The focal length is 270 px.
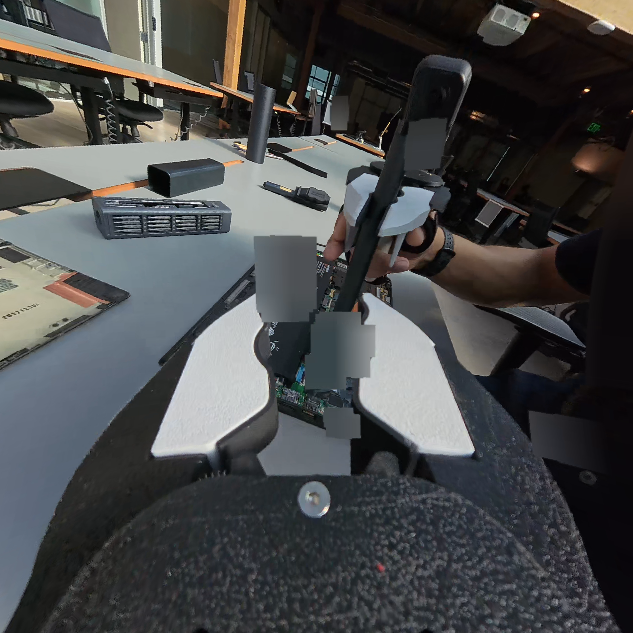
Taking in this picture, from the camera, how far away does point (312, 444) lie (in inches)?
8.50

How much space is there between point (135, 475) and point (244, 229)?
0.466 metres

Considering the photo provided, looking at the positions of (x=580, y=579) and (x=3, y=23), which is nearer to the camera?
(x=580, y=579)

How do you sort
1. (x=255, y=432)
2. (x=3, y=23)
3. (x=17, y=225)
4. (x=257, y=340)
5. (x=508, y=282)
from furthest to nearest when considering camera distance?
(x=3, y=23) → (x=508, y=282) → (x=17, y=225) → (x=257, y=340) → (x=255, y=432)

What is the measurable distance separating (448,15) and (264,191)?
6.946 m

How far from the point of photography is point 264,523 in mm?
46

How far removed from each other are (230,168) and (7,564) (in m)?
0.816

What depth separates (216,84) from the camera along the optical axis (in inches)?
149.52

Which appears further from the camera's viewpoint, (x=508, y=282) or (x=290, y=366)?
(x=508, y=282)

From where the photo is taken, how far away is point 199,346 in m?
0.091

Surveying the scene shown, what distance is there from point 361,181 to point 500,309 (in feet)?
1.483

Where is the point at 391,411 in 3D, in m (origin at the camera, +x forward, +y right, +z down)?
(0.069, 0.020, 0.025)

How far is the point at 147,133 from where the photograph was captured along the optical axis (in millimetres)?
3479

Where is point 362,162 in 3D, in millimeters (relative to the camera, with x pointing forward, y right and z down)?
(1926, 336, -1120)

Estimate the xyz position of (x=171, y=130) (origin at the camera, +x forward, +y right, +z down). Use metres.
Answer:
(3.975, -2.174, -2.786)

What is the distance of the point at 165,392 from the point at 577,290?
0.508 metres

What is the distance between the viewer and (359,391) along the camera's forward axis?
0.075 meters

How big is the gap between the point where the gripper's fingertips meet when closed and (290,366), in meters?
0.126

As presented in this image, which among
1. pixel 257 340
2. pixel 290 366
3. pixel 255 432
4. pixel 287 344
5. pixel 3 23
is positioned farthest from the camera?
pixel 3 23

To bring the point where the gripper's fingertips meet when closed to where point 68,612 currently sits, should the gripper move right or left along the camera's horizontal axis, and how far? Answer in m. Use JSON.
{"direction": "left", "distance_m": 0.034}

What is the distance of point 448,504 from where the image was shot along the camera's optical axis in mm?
48

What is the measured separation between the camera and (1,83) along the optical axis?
1614mm

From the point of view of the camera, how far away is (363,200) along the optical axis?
189 millimetres

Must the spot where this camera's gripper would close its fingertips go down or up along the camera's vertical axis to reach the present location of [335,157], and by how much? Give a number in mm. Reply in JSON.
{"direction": "up", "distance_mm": 974}

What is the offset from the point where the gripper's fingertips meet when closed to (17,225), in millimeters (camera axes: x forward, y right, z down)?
(154, -333, -91)

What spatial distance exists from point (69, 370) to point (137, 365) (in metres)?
0.043

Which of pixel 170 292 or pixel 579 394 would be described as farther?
pixel 579 394
